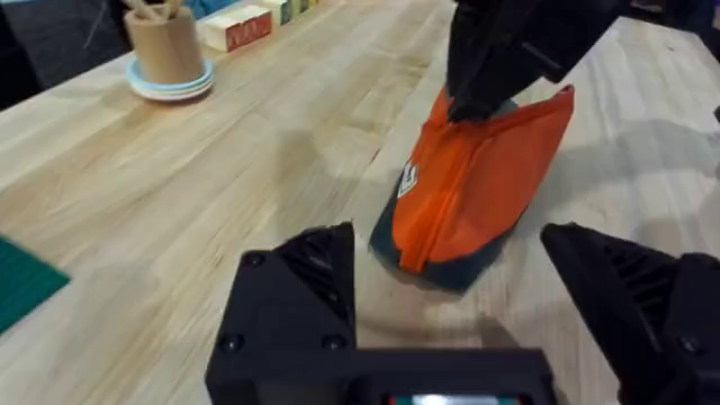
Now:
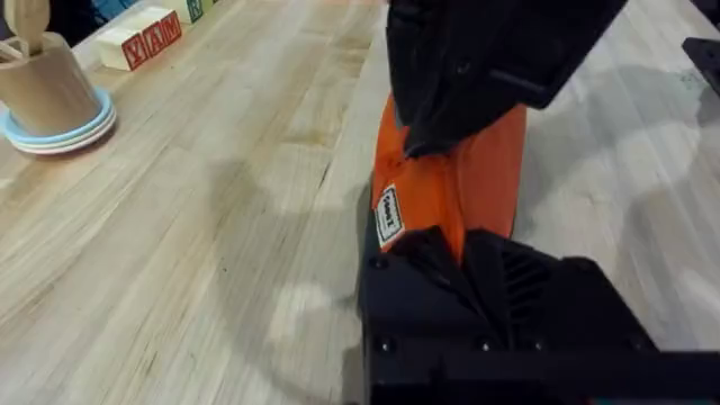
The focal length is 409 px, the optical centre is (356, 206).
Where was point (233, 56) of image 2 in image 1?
[311, 55]
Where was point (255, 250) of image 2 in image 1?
[311, 198]
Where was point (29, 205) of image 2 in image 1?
[138, 134]
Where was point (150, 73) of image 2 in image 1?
[242, 56]
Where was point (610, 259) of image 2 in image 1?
hidden
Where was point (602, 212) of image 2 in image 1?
[611, 226]
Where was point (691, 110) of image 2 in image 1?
[711, 165]
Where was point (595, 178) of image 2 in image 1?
[611, 200]
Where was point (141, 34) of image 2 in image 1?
[241, 24]
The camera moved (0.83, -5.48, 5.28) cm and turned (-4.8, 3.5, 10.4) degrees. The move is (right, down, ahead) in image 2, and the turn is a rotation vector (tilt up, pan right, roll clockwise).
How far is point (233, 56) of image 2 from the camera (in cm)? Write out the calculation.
Match in image 1: (311, 55)
Lens distortion: small
Without the rotation = (311, 55) rotated by (4.8, -3.5, -10.4) degrees = (253, 27)
Disparity in y = 27 - 56 = -29 px
Pixels from centre = 27 - 206 = -179 px
Depth = (focal length * move down - pixels from centre * move ahead) / disparity = (409 * (-5.48) - (-179) * 5.28) / (-29) = (-2241.32 - (-945.12)) / (-29) = -1296.2 / (-29) = 44.7 cm
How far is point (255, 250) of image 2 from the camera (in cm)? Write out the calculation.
Match in image 1: (311, 198)
Lens distortion: small
Without the rotation = (311, 198) rotated by (4.8, -3.5, -10.4) degrees = (282, 174)
Disparity in y = 174 - 250 = -76 px
Pixels from centre = 174 - 206 = -32 px
Depth = (focal length * move down - pixels from centre * move ahead) / disparity = (409 * (-5.48) - (-32) * 5.28) / (-76) = (-2241.32 - (-168.96)) / (-76) = -2072.36 / (-76) = 27.3 cm
